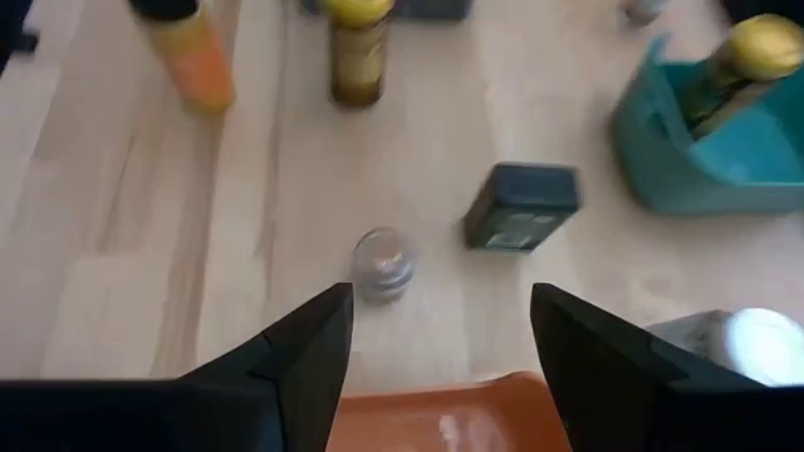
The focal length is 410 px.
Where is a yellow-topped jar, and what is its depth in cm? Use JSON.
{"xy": [361, 30], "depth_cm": 28.3}
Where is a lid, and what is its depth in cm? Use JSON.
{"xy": [766, 39], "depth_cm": 28.3}
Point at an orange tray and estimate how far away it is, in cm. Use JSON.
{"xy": [495, 416], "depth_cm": 26.7}
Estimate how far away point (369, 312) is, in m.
0.293
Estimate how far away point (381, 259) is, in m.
0.266
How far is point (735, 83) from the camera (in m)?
0.302
